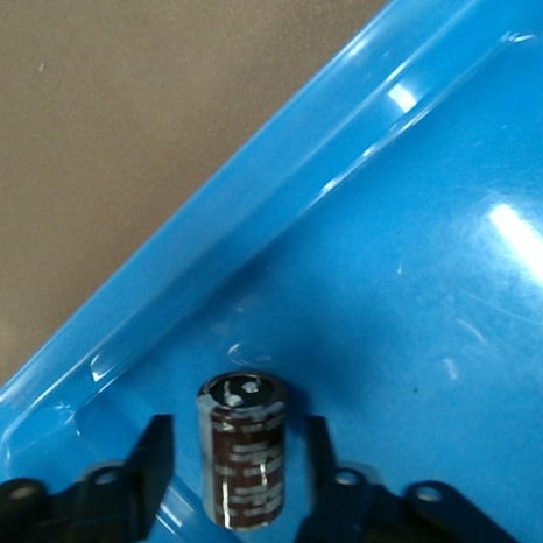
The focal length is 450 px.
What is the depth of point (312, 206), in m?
0.14
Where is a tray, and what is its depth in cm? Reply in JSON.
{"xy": [449, 233], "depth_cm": 13.5}
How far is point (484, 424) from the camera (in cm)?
15.0
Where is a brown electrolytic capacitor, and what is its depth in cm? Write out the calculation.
Location: (245, 460)
Opposite edges: (241, 372), (241, 530)
Span in pixels = 530 - 372 = 158 px
True span ≈ 5.4 cm
Depth = focal length × true span / span in pixels = 450 × 5.4 / 158 = 15.4 cm
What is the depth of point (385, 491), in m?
0.12
